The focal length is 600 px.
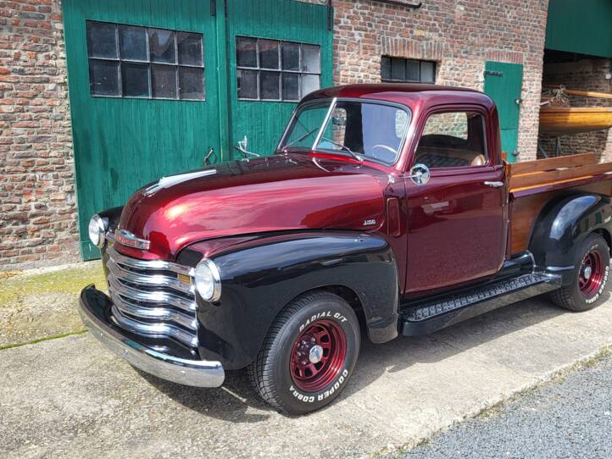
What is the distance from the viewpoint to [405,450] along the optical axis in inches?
120

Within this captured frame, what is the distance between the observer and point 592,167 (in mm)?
5262

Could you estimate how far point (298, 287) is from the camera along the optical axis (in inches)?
125

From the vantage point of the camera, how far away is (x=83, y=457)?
3047 millimetres

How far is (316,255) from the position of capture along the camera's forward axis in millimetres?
3237

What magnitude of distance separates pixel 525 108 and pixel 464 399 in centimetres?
883

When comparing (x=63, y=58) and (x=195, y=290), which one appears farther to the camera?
(x=63, y=58)

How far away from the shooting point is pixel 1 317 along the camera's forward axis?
5139mm

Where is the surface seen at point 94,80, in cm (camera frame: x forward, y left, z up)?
(669, 228, 162)

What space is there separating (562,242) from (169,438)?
11.0ft

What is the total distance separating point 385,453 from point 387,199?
1.54m

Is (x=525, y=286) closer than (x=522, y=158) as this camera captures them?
Yes

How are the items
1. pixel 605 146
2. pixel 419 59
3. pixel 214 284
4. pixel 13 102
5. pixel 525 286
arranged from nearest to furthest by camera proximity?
pixel 214 284 < pixel 525 286 < pixel 13 102 < pixel 419 59 < pixel 605 146

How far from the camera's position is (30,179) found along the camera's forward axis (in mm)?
6517

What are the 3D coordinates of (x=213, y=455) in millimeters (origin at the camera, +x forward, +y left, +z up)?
(3028, 469, -1146)

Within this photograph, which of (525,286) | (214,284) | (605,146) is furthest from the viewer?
(605,146)

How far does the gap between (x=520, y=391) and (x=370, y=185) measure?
1606mm

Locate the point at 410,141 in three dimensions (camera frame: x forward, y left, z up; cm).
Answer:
(392, -69, 58)

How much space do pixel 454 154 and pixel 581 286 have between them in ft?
6.15

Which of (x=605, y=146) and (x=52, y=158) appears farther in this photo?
(x=605, y=146)

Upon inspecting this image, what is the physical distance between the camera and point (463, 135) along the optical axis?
4435mm

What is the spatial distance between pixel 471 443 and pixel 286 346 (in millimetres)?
1112

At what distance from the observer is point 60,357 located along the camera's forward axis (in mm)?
4309
